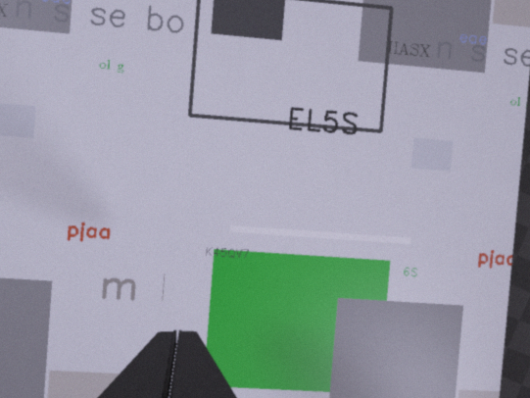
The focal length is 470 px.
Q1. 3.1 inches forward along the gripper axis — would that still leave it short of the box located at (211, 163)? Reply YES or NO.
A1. NO

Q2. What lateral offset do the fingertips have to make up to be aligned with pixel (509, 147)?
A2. It comes to 4.8 inches to the right.

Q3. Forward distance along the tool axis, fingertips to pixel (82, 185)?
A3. About 1.8 inches, forward only.

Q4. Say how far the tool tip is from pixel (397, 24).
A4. Looks like 5.2 inches.

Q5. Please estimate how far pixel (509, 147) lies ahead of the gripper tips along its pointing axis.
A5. Roughly 2.2 inches ahead of the tips.

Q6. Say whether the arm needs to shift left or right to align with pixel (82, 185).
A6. Looks like left.

